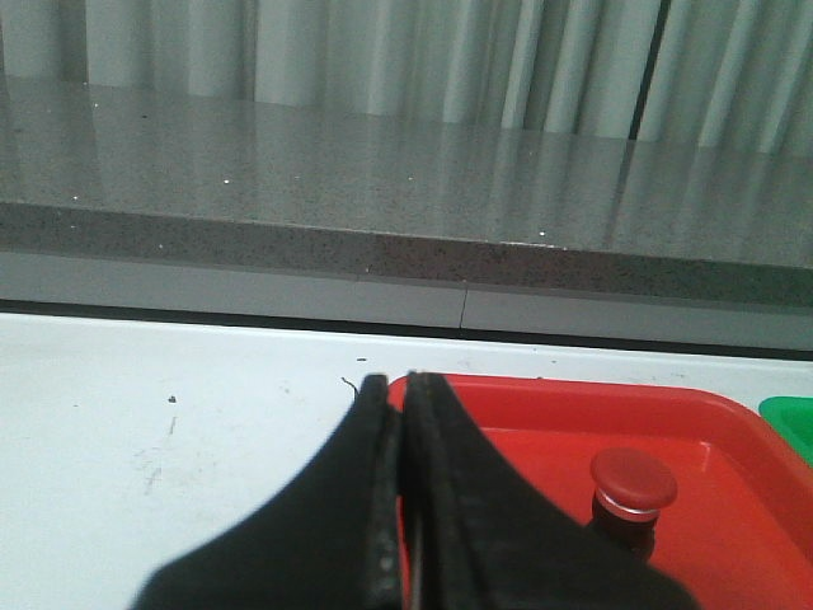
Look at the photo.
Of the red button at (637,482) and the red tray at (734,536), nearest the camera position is the red button.
